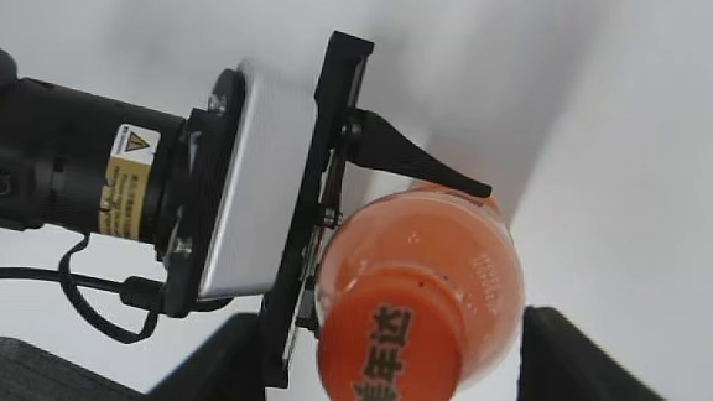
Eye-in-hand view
What is the current distance between the fingertips and the cap at 391,365? Report lengths in metres. Answer: 0.003 meters from the fingertips.
